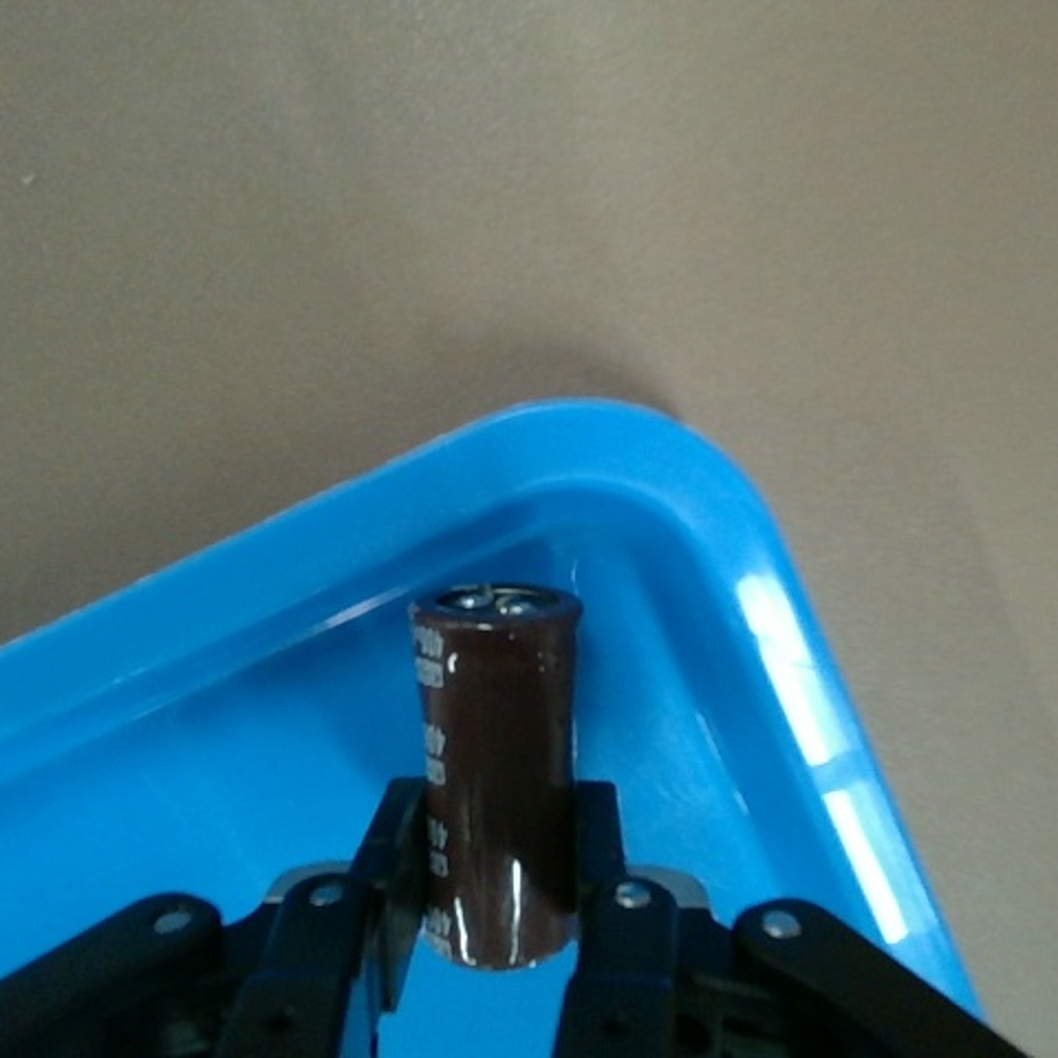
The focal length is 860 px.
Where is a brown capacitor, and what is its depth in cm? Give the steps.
Position in the image: (494, 644)
Opposite edges: (495, 585), (495, 968)
Apparent size = 968 - 585 = 383 px
Real size ≈ 6.5 cm
Distance from the camera = focal length * real size / apparent size = 860 * 6.5 / 383 = 14.6 cm
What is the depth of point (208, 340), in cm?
16.5
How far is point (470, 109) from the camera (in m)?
0.158
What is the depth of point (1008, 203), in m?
0.162
